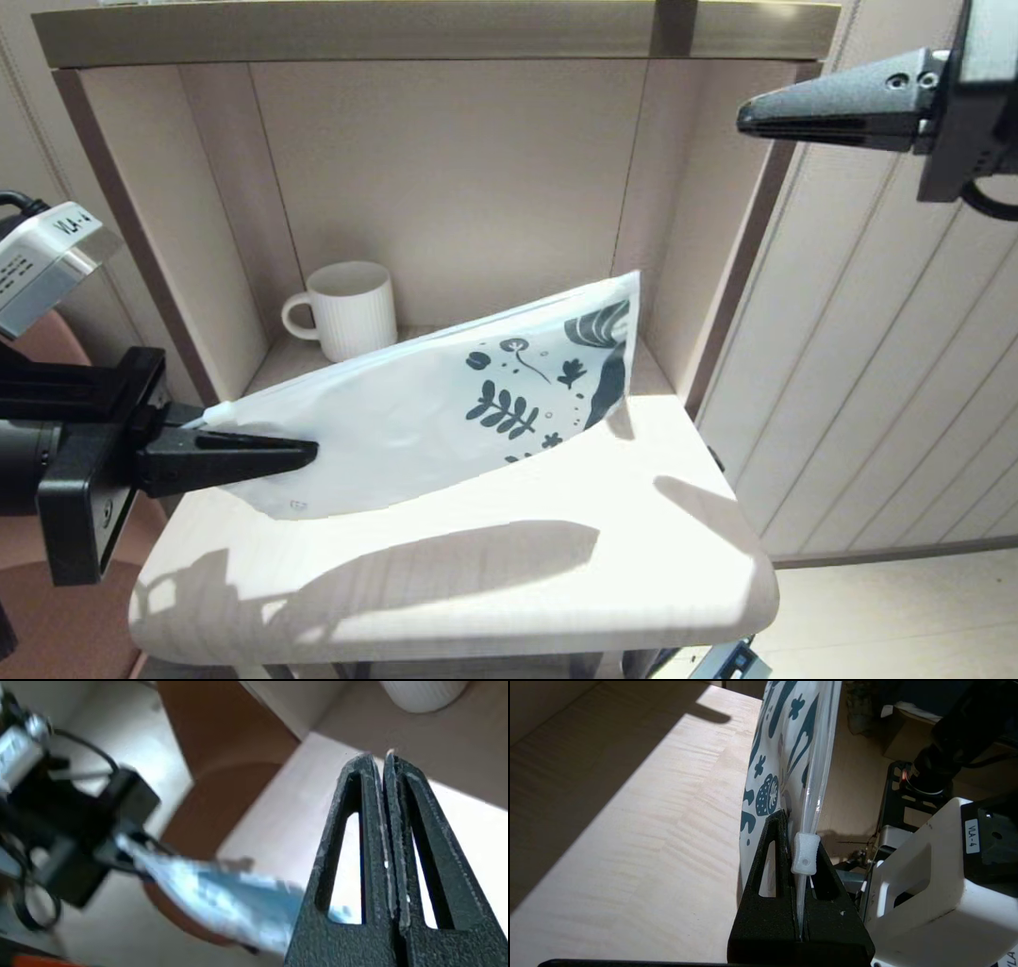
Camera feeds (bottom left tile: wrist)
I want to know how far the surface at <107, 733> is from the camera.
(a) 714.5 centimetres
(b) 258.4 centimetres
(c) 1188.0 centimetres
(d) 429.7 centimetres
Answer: (b)
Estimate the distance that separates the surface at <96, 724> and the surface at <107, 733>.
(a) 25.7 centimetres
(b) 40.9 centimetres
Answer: (a)
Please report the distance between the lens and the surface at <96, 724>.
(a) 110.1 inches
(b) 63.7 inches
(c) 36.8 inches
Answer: (a)
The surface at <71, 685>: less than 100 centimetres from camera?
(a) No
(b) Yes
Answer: (a)
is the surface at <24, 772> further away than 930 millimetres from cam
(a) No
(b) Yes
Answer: (a)
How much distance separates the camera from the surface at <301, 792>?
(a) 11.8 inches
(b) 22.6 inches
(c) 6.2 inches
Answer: (b)
